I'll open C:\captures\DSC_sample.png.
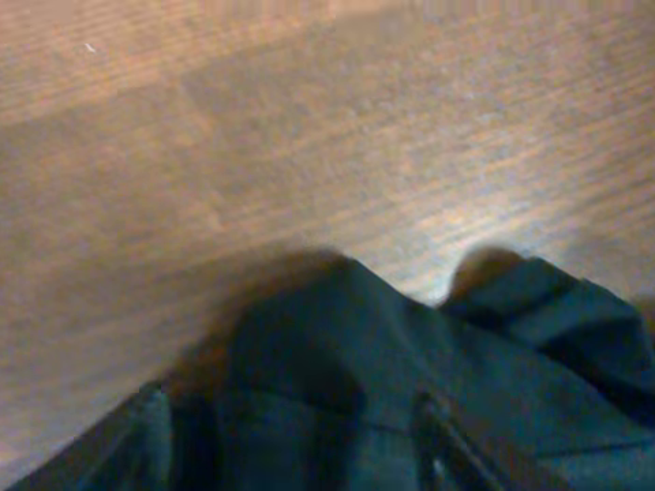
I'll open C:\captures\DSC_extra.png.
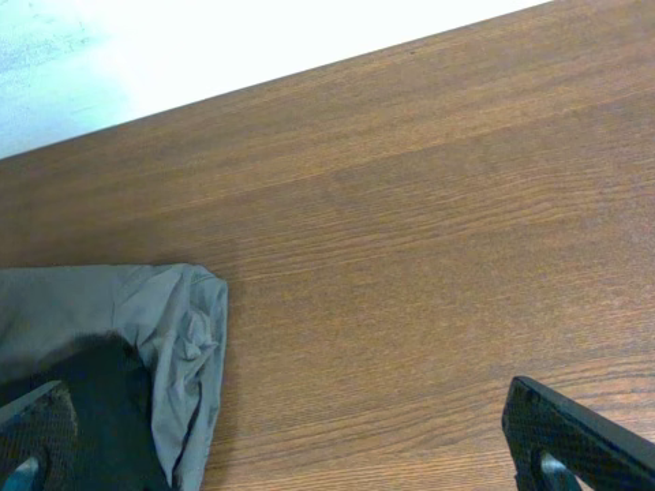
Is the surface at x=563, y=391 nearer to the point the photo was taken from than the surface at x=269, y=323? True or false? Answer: true
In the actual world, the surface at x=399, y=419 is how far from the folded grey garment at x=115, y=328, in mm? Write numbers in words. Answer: two hundred sixty-five millimetres
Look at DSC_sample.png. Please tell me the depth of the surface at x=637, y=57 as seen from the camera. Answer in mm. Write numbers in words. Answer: one hundred seventy-seven millimetres
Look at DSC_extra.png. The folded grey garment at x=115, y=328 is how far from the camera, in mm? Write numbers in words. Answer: three hundred ninety-six millimetres
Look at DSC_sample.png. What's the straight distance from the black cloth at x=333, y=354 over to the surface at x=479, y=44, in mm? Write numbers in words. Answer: one hundred twenty-one millimetres
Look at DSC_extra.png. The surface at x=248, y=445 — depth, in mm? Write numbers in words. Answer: three hundred seventy-eight millimetres
